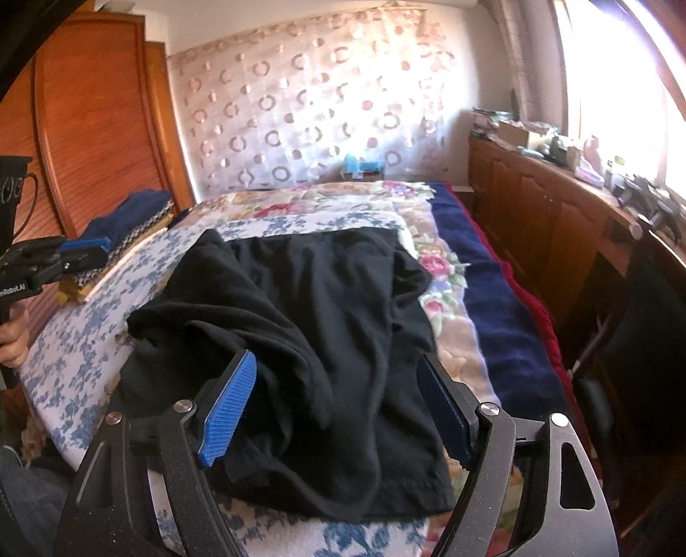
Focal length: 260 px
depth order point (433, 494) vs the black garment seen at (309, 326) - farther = the black garment seen at (309, 326)
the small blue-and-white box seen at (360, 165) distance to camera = 1882 mm
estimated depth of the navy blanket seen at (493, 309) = 563 mm
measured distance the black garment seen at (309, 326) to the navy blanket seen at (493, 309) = 538 mm
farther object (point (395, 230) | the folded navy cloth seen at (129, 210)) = the folded navy cloth seen at (129, 210)
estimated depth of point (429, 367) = 96 mm
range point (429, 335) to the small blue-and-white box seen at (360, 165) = 1926 mm
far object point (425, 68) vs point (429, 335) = point (425, 68)
